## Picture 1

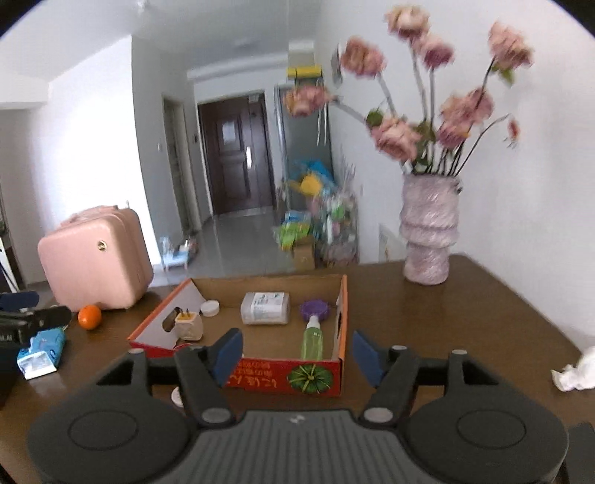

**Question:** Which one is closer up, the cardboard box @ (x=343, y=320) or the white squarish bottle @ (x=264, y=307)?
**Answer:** cardboard box

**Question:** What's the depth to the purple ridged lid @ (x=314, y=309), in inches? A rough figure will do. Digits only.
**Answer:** 20

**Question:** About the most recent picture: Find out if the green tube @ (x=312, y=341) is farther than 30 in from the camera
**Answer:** No.

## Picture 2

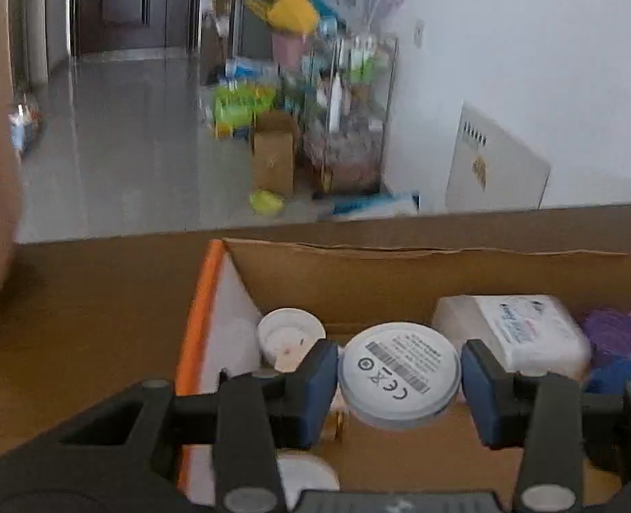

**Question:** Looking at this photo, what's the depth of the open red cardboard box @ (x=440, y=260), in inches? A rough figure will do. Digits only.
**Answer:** 12

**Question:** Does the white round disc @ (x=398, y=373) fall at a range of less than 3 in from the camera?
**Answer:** No.

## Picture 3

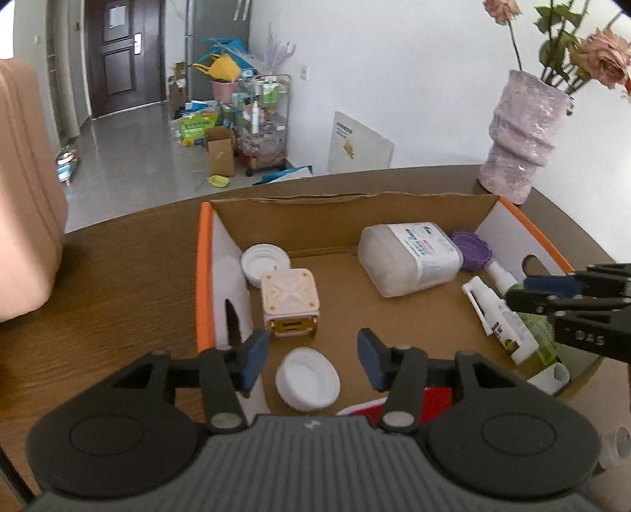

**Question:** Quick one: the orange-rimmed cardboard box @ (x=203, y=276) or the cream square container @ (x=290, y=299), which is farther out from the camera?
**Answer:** cream square container

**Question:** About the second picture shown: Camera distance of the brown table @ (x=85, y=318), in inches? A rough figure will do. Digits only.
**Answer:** 13

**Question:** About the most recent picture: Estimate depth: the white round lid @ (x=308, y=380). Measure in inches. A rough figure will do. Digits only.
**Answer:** 7

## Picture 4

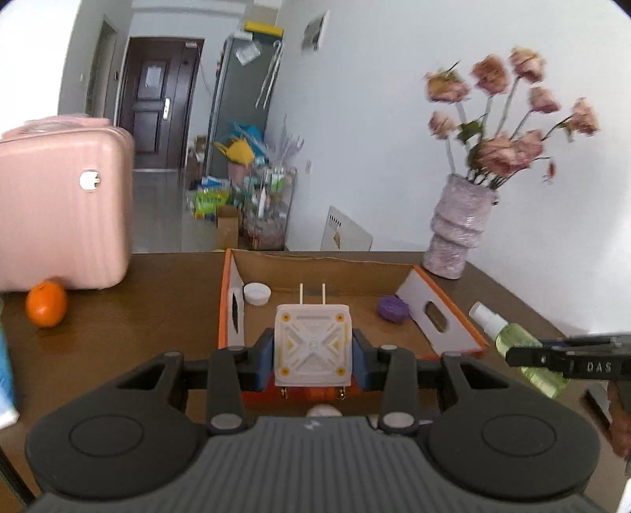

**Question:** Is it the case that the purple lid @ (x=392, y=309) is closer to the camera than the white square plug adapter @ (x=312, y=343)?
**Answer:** No.

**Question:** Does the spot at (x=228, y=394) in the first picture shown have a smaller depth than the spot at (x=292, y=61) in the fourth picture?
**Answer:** Yes.

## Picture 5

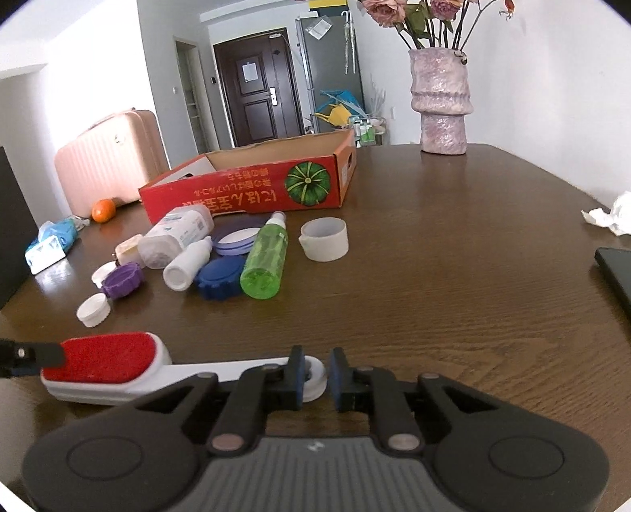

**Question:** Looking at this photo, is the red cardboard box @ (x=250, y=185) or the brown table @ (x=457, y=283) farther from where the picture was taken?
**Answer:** red cardboard box

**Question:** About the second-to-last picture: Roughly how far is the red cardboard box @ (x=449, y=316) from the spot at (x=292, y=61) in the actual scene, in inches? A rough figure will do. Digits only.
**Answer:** 100

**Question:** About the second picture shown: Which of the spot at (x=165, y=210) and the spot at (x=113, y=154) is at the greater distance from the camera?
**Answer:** spot at (x=113, y=154)

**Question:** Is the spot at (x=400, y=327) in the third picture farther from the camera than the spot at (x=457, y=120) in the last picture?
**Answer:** No.

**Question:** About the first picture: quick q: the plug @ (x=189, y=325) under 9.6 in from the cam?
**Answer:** No.

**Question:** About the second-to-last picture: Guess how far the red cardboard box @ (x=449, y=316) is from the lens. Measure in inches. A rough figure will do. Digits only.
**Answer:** 16

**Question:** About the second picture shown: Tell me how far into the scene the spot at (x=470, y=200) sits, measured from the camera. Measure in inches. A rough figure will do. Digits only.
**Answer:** 54

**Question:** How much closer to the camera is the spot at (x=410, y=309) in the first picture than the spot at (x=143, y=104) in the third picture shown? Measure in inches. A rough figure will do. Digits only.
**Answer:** 109

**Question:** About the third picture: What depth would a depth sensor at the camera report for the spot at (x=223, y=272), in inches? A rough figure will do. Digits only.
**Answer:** 8

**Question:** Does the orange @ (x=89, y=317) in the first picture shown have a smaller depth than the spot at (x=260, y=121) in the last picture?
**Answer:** Yes.

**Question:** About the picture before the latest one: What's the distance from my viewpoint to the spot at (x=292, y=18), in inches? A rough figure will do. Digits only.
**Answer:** 84

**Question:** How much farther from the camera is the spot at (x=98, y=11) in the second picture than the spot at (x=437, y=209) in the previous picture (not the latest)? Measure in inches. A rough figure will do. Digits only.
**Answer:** 124

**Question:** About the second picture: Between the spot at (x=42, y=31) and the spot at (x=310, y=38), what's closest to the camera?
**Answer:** spot at (x=310, y=38)

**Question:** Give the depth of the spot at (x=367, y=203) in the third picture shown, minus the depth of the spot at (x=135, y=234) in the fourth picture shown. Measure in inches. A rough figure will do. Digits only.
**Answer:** -75

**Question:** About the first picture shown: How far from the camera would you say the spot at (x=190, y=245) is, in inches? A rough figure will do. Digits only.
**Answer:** 122

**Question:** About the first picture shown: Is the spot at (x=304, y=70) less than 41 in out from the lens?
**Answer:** No.

